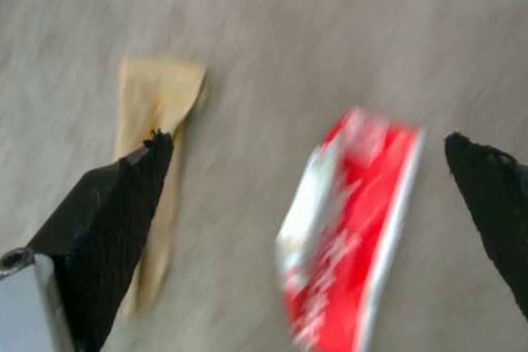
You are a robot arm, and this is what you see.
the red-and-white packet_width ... 9.7cm
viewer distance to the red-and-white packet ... 29.1cm
